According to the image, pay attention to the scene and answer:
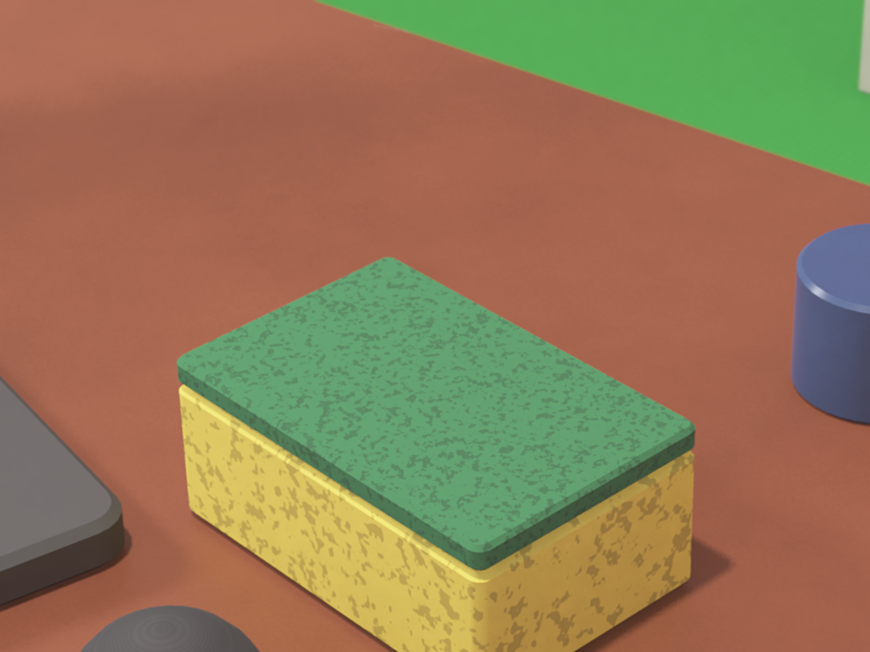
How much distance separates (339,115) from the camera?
0.731 metres

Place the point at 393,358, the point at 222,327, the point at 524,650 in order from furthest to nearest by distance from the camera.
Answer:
the point at 222,327
the point at 393,358
the point at 524,650

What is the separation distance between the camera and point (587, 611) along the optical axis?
1.744 feet

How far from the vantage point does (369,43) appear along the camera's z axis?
0.767 metres

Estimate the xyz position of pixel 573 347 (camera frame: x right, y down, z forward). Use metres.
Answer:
(0.032, 0.005, 0.631)

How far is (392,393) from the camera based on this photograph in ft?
1.788

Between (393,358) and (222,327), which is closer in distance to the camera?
(393,358)

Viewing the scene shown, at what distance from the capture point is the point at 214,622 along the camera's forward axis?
0.488 meters

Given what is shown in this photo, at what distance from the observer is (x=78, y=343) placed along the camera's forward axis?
637mm

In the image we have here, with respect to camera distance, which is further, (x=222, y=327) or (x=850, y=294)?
(x=222, y=327)

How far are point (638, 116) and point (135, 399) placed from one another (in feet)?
0.588

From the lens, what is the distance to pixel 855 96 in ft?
8.651

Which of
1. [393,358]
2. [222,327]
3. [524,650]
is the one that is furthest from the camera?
[222,327]

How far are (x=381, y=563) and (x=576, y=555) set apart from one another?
1.49 inches

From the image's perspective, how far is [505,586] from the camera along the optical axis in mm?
510

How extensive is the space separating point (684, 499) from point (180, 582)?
105 mm

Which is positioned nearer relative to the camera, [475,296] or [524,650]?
[524,650]

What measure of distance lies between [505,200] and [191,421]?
0.154m

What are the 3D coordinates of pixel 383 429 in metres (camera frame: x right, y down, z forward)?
(-0.010, 0.020, 0.534)

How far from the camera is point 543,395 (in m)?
0.543

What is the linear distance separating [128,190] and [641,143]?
13.5cm

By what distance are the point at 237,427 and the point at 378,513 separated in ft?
0.139

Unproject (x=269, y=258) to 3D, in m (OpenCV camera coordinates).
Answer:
(-0.041, -0.017, 0.668)
